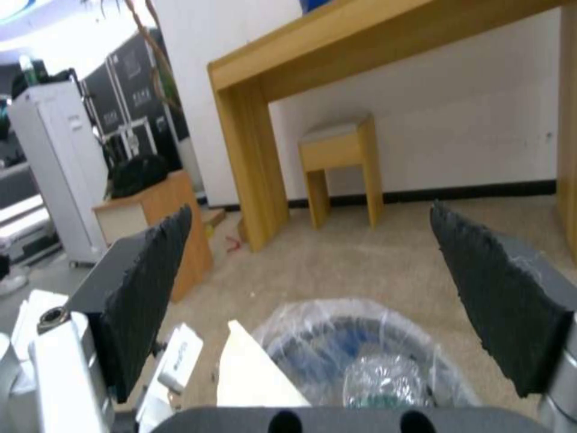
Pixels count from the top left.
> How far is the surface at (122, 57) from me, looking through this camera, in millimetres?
About 3043 mm
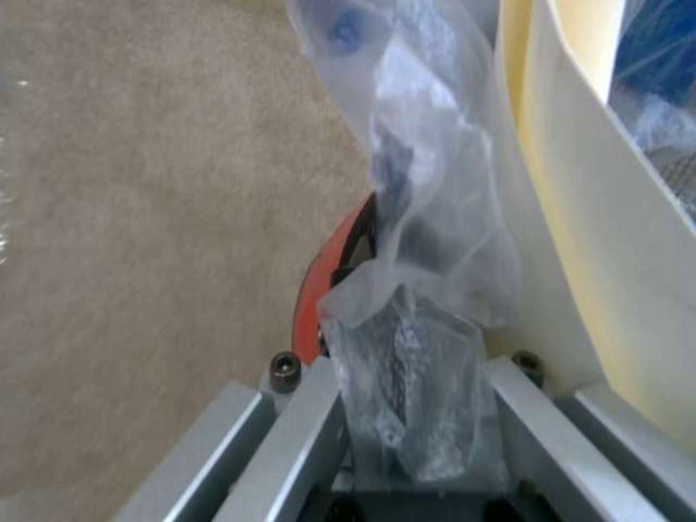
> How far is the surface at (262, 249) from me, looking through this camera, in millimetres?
About 491 mm
